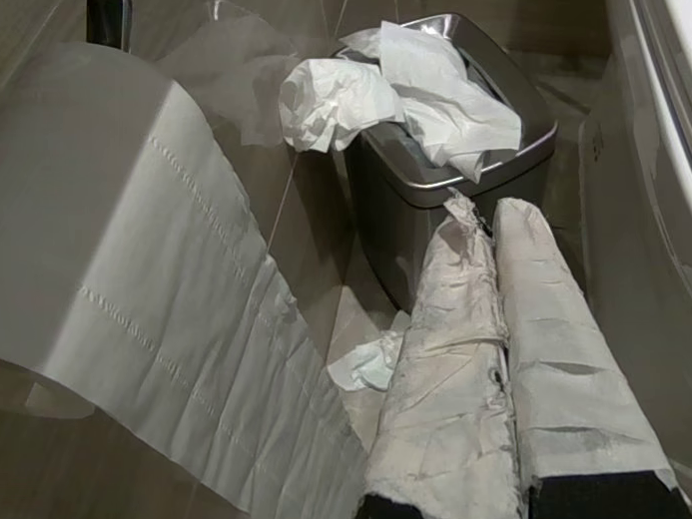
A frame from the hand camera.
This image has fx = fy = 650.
Input: Is point x=352, y=258 or is the steel bin seen at x=437, y=185 the farther one from the camera?
Output: Point x=352, y=258.
Input: Which is the more distant of point x=122, y=179 and point x=31, y=442?
Output: Point x=31, y=442.
Input: Which one is more in the foreground, point x=341, y=63 or point x=164, y=141?
Output: Point x=164, y=141.
